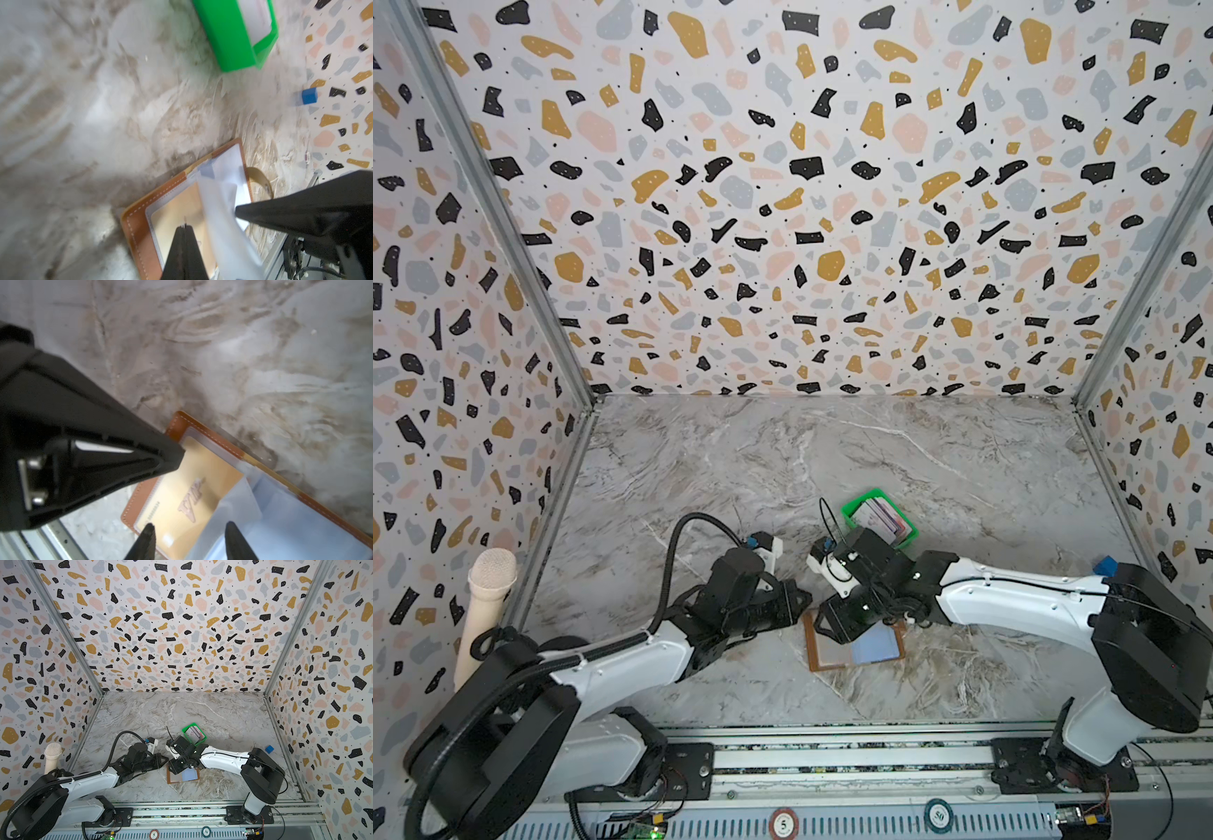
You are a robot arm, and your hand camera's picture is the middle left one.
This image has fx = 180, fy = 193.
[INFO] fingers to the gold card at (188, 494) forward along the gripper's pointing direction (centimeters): 4
